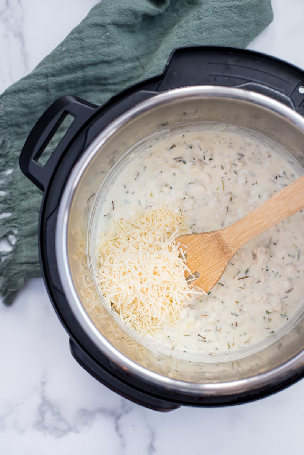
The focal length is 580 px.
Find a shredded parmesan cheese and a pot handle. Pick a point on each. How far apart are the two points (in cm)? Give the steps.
Shredded parmesan cheese: pixel (145, 270), depth ≈ 50.3 cm
Pot handle: pixel (48, 133), depth ≈ 45.6 cm
Gap across the image ≈ 13.5 cm
Depth gap = 50.3 - 45.6 = 4.7 cm
Total distance = √(gap across the image² + depth gap²) = √(13.5² + 4.7²) = 14.3 cm
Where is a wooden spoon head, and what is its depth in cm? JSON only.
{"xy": [205, 256], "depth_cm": 50.9}
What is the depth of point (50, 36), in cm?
55.8
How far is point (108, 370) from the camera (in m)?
0.473
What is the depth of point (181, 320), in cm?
52.4
